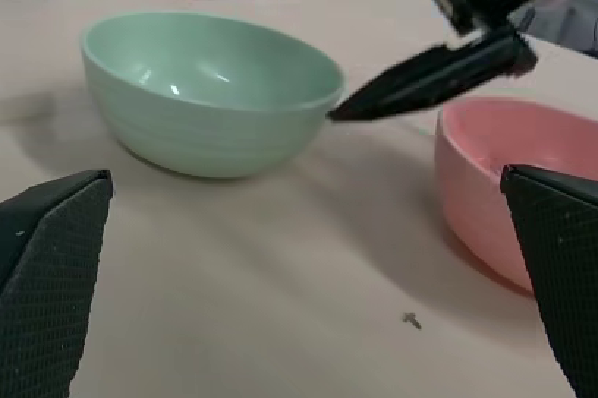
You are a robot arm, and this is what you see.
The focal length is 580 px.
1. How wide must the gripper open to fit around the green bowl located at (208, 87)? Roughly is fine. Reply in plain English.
Around 11 centimetres across.
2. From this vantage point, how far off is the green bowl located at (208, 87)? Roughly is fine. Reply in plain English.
It's roughly 36 centimetres from the lens.
